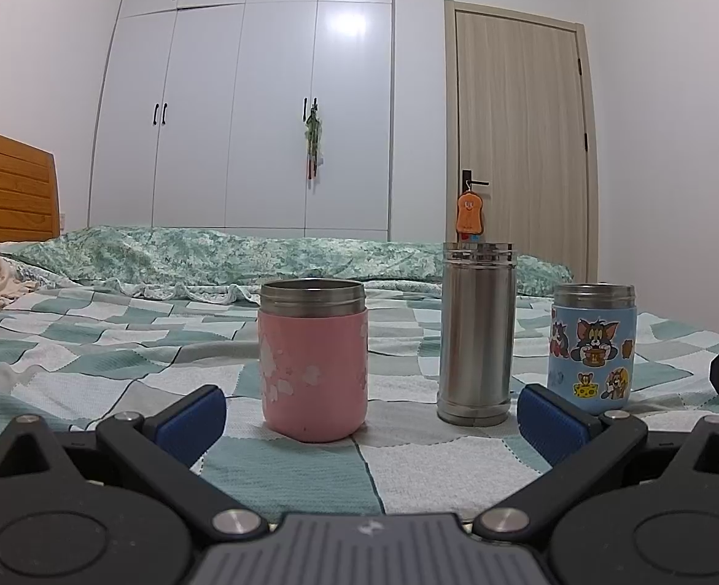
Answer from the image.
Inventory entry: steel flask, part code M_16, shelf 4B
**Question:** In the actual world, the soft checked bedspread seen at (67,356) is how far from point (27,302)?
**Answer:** Straight line: 0.53 meters.

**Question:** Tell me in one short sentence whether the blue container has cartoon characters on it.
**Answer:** Yes, the blue container has cartoon characters on it.

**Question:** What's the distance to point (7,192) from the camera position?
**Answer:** 1.47 meters.

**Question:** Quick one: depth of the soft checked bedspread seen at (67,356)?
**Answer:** Roughly 0.46 meters from the viewpoint.

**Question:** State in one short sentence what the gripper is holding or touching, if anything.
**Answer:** The gripper is open and isn't holding anything.

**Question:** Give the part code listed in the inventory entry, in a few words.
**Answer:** Part code M_16

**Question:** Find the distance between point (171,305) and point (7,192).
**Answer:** Around 1.28 meters, point to point.

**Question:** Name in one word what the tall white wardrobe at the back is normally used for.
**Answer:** Storage

